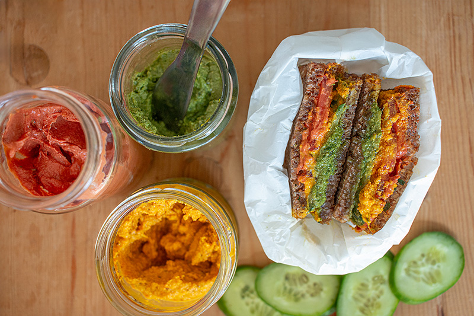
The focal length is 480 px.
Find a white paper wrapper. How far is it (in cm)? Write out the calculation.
Position in the image: (275, 137)
Endpoints: (304, 268), (354, 28)
Size in pixels = √((354 - 304)² + (268 - 28)²) = 245 px
Actual size ≈ 16.2 cm
Depth = focal length · actual size / size in pixels = 480 · 16.2 / 245 = 31.7 cm
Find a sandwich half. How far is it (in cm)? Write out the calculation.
Position in the image: (320, 138)
Endpoints: (304, 216), (332, 63)
Size in pixels = √((332 - 304)² + (216 - 63)²) = 156 px
Actual size ≈ 10.1 cm
Depth = focal length · actual size / size in pixels = 480 · 10.1 / 156 = 31.1 cm
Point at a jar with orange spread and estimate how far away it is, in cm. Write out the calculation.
Position in the image: (167, 249)
Endpoints: (105, 293), (229, 207)
Size in pixels = √((229 - 105)² + (293 - 207)²) = 151 px
Actual size ≈ 9.8 cm
Depth = focal length · actual size / size in pixels = 480 · 9.8 / 151 = 31.2 cm
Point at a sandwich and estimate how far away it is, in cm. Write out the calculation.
Position in the image: (350, 146)
Endpoints: (344, 221), (356, 75)
Size in pixels = √((356 - 344)² + (221 - 75)²) = 146 px
Actual size ≈ 9.5 cm
Depth = focal length · actual size / size in pixels = 480 · 9.5 / 146 = 31.2 cm
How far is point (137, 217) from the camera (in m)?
0.312
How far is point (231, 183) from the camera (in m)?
0.342
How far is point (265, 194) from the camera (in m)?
0.321
